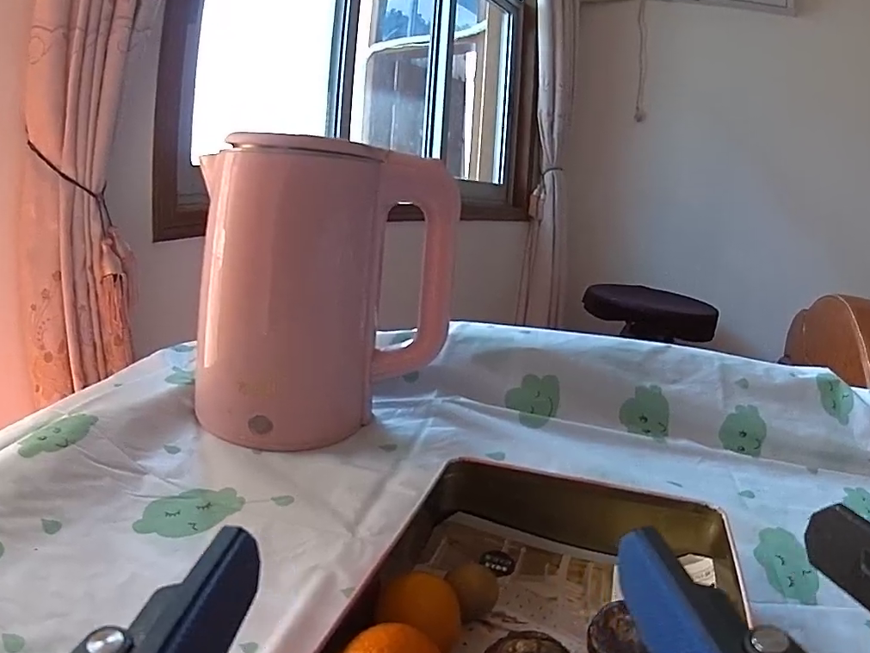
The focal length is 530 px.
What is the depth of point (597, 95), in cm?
225.8
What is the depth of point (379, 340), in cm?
42.6
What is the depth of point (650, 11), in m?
1.967
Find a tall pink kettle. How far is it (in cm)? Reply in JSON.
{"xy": [290, 360], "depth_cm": 34.6}
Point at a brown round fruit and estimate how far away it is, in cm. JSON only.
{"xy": [477, 586], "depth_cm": 21.6}
